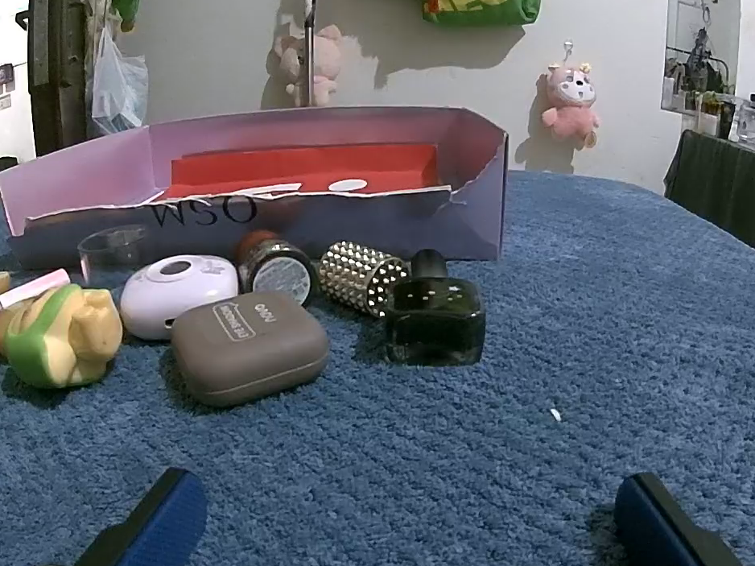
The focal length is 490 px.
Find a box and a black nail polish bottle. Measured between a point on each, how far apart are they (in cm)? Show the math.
Box: at (107, 183), depth ≈ 35.9 cm
Black nail polish bottle: at (433, 320), depth ≈ 16.2 cm
Offset in the image plane ≈ 30.2 cm
Depth offset = 35.9 − 16.2 = 19.7 cm
Total distance = √(offset in the image plane² + depth offset²) = √(30.2² + 19.7²) = 36.1 cm
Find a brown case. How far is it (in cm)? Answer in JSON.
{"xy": [249, 346], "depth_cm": 14.3}
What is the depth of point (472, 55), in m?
1.26
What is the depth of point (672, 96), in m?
1.28
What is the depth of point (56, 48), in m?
0.60
